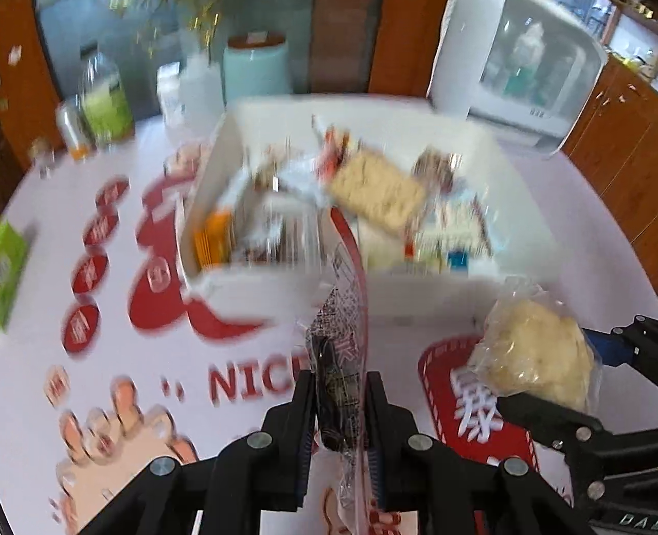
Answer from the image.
* **depth to the surface at <89, 364>:** 23.2 centimetres
* **the surface at <121, 423> camera depth:** 20.6 centimetres
* **measured distance the surface at <211, 45> to the surface at <89, 364>:** 51.5 centimetres
* **the surface at <554, 375>/the surface at <469, 444> farther from lens:** The surface at <469, 444>
